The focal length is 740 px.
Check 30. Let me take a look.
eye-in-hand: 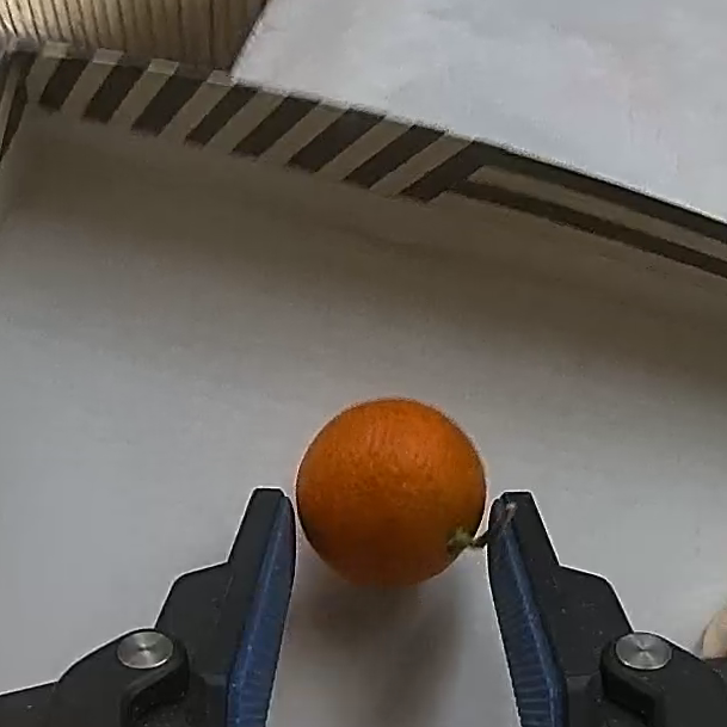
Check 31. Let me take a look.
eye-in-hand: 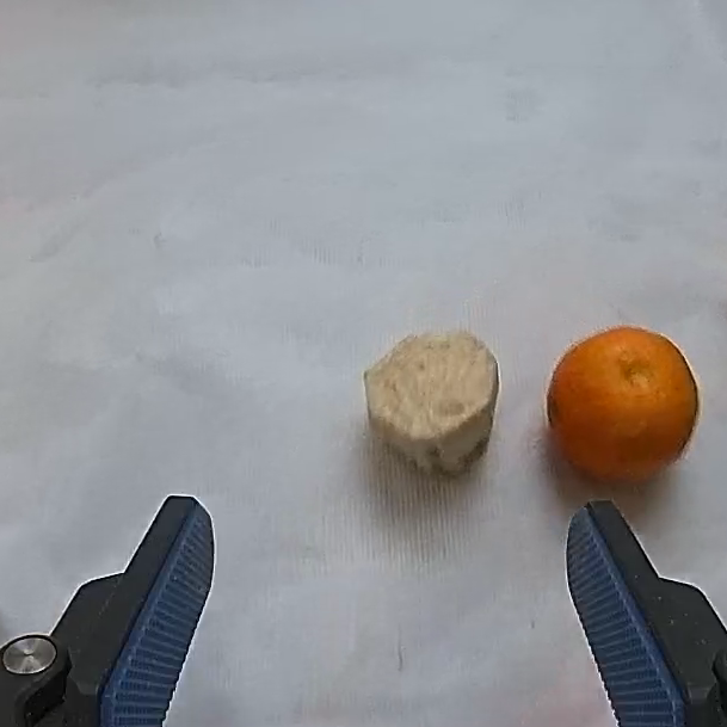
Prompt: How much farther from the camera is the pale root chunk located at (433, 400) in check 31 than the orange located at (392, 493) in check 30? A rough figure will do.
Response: 38 mm.

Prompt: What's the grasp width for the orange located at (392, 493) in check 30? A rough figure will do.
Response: 31 mm.

